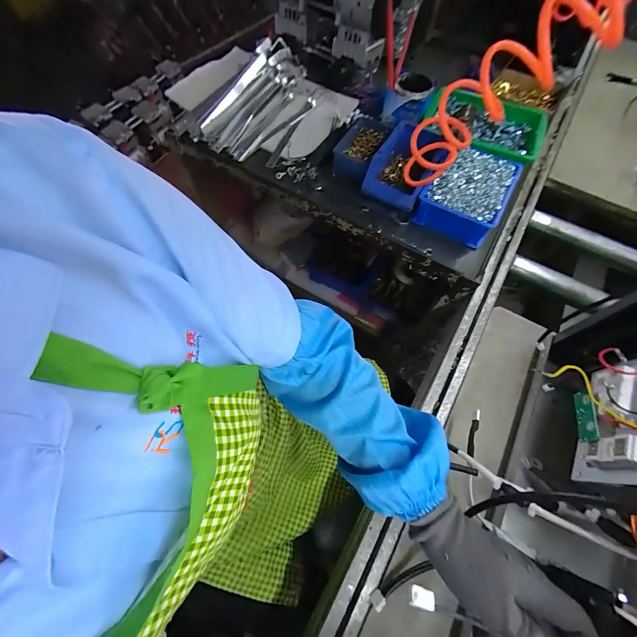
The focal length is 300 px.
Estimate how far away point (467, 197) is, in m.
0.56
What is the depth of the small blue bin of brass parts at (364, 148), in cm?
67.7
